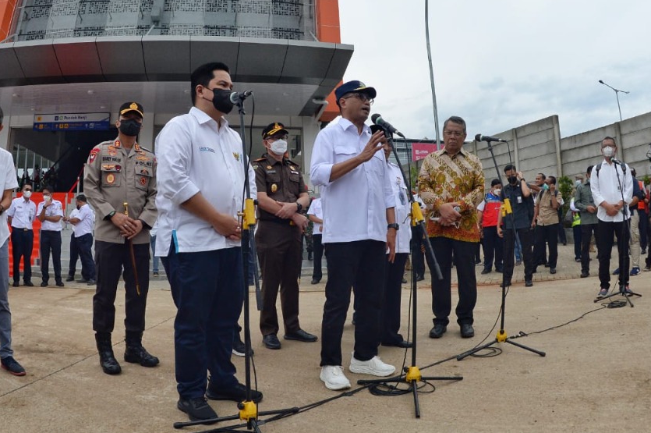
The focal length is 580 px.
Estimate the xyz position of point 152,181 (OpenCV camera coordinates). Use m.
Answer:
(-1.43, -0.29, 4.73)

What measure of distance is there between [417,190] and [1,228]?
362 cm

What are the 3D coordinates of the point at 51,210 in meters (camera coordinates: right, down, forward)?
(-5.26, -0.13, 10.98)

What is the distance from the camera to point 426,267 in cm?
1174

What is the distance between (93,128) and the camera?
2332cm

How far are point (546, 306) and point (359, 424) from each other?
4282mm

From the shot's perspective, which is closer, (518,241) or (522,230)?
(518,241)

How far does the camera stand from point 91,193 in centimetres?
446

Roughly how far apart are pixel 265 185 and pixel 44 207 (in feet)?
24.0

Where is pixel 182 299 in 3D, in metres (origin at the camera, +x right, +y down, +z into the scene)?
(-0.81, 0.46, 3.28)

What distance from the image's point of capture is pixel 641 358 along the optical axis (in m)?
4.24

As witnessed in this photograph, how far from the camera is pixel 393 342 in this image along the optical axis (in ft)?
17.2

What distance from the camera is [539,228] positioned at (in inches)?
447

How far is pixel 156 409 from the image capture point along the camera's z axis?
11.6ft

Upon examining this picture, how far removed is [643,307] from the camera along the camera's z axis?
6.08 meters

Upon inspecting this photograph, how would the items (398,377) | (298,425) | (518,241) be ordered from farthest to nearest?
(518,241)
(398,377)
(298,425)

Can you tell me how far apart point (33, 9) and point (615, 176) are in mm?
24023

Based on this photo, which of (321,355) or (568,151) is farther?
(568,151)

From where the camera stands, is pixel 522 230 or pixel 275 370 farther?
pixel 522 230

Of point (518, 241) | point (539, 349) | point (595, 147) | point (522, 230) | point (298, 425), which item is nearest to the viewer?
point (298, 425)

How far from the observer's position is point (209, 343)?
368cm

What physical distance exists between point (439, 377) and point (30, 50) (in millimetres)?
20143

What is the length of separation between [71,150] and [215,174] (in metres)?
27.4
